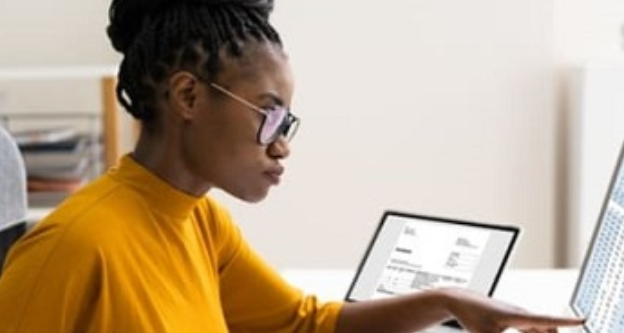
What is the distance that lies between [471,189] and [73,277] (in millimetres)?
2166

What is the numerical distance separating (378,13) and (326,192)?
542 millimetres

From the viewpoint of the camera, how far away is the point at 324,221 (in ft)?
10.9

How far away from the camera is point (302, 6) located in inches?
128

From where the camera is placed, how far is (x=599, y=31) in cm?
341

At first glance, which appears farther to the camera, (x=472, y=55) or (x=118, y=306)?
(x=472, y=55)

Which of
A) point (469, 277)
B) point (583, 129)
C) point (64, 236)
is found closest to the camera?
point (64, 236)

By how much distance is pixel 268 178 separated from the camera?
1.38 meters

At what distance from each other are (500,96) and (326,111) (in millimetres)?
504

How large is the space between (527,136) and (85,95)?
52.7 inches

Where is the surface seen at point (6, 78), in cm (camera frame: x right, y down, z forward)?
(-87, -25, 327)

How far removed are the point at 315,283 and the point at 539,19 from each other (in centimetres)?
138

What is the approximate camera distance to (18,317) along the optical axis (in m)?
1.21

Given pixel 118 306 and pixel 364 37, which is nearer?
pixel 118 306

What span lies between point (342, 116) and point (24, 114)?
3.20ft

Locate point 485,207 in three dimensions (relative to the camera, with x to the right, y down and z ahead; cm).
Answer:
(51, 12, 328)

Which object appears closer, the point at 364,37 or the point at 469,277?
the point at 469,277

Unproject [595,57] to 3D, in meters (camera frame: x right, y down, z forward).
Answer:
(0.87, -0.33, 3.41)

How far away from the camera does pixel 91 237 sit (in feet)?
4.17

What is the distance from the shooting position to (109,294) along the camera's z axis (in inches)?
49.9

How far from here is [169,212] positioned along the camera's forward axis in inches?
55.3

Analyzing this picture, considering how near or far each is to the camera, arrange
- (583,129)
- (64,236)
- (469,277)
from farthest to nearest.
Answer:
(583,129), (469,277), (64,236)

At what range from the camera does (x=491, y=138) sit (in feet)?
10.7
